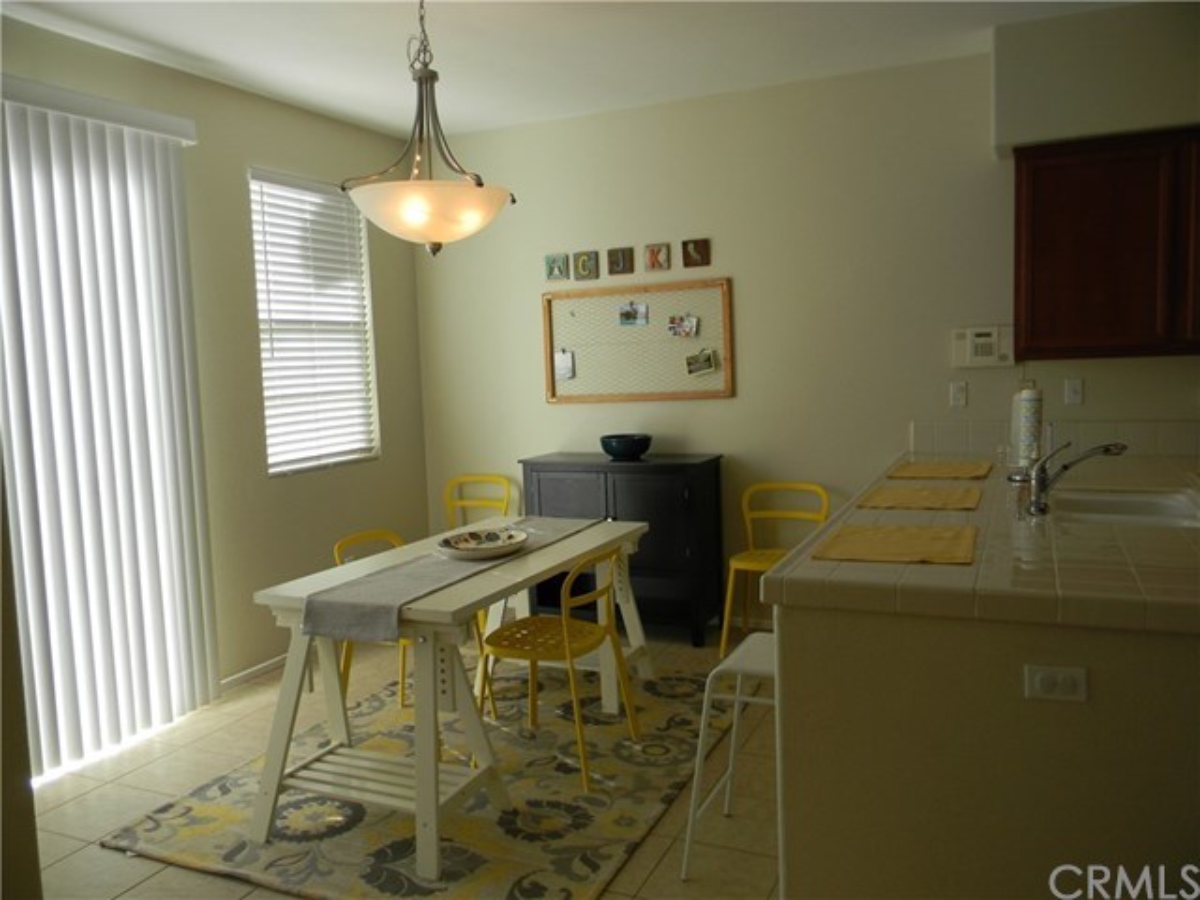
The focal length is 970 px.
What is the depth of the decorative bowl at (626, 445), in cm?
500.3
